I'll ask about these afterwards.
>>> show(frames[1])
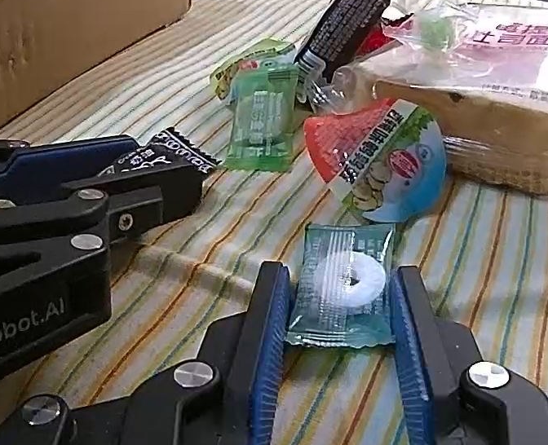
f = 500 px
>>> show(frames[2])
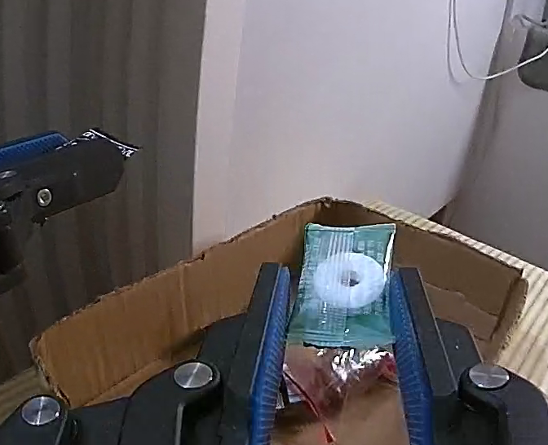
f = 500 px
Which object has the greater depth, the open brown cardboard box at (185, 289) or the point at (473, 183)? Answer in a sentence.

Between the point at (473, 183) and the open brown cardboard box at (185, 289), the one that lies farther from the camera is the point at (473, 183).

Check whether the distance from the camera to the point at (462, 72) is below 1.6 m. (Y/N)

Y

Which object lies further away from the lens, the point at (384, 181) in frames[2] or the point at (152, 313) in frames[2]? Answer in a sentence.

Between the point at (384, 181) in frames[2] and the point at (152, 313) in frames[2], the more distant from the lens is the point at (384, 181) in frames[2].

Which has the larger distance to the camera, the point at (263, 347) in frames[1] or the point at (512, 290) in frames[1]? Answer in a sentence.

Of the pair the point at (263, 347) in frames[1] and the point at (512, 290) in frames[1], the one farther out is the point at (512, 290) in frames[1].

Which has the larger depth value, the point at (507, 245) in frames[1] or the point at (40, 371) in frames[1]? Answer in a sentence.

Looking at the point at (507, 245) in frames[1] and the point at (40, 371) in frames[1], the one further back is the point at (507, 245) in frames[1].

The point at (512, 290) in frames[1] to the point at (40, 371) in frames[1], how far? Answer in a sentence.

A string stretched from the point at (512, 290) in frames[1] to the point at (40, 371) in frames[1] would measure 0.121 m.

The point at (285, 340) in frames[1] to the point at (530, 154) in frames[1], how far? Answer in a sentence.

A straight line from the point at (285, 340) in frames[1] to the point at (530, 154) in frames[1] would be 0.094 m long.

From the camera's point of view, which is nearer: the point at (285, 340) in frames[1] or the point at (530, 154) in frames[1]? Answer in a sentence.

Depth-wise, of the point at (285, 340) in frames[1] and the point at (530, 154) in frames[1], the nearer is the point at (285, 340) in frames[1].

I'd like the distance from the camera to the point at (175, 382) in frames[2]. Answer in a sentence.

The image puts the point at (175, 382) in frames[2] at a depth of 0.082 m.

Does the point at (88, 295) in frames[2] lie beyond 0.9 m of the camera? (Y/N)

N

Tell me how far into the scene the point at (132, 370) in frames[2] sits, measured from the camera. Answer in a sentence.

The distance between the camera and the point at (132, 370) in frames[2] comes out to 0.270 m.

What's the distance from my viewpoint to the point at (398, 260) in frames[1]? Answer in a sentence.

The camera is separated from the point at (398, 260) in frames[1] by 0.134 m.

